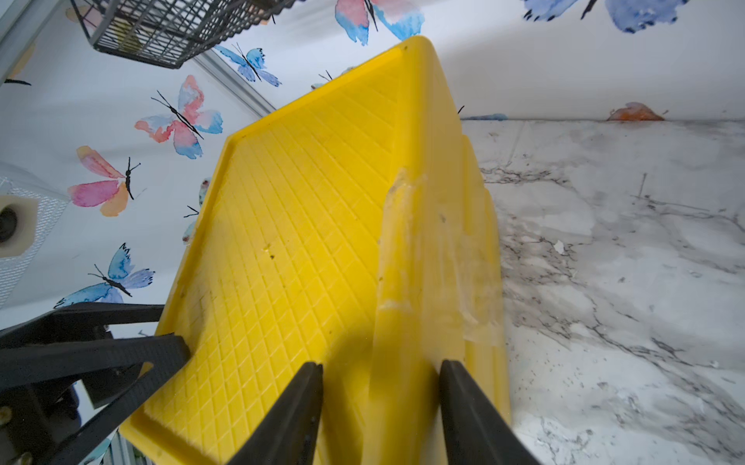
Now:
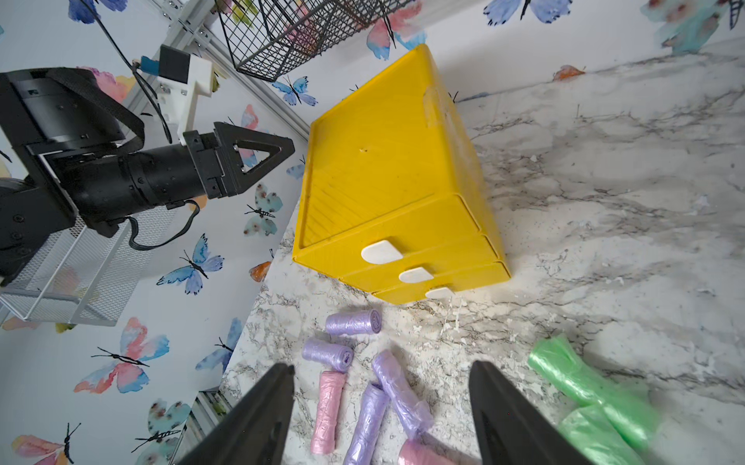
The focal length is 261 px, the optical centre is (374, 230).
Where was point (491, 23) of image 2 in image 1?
[530, 17]
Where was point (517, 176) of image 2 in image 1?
[530, 269]
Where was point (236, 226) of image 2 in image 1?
[172, 234]
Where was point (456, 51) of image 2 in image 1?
[468, 51]
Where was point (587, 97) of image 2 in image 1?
[662, 165]
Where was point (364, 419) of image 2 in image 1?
out of view
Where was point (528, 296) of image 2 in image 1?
out of view
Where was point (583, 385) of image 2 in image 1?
out of view
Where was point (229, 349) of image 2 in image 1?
hidden
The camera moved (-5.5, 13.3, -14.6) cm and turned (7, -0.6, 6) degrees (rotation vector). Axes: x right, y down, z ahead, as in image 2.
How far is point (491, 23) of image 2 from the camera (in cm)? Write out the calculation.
In image 1: (530, 17)
Lens distortion: small, but non-square pixels can throw off triangulation
Depth by eye ≈ 40.0 cm
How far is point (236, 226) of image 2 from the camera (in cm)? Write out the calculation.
In image 1: (172, 234)
Lens distortion: small
Corrected for the turn = (172, 234) rotated by (-7, 0.6, -6) degrees = (177, 287)
Shift in y = 287 − 226 = 61 px
Pixels from centre = 287 − 230 = 57 px
Depth = (focal length × move down − pixels from centre × move ahead) / shift = (261 × 13.3 − 57 × (-14.6)) / 61 = (3471.3 − (-832.2)) / 61 = 4303.5 / 61 = 70.5 cm
